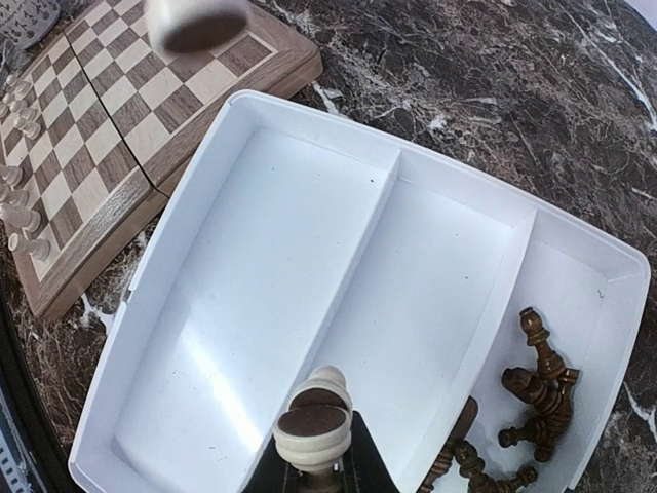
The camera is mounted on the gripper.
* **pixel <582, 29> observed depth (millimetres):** 216
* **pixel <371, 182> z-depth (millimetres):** 208
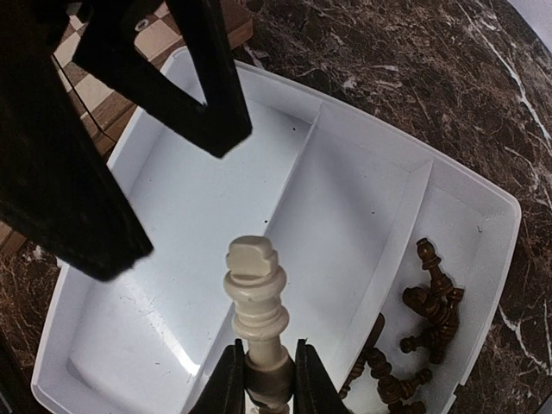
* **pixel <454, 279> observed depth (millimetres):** 187
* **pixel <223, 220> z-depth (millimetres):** 194
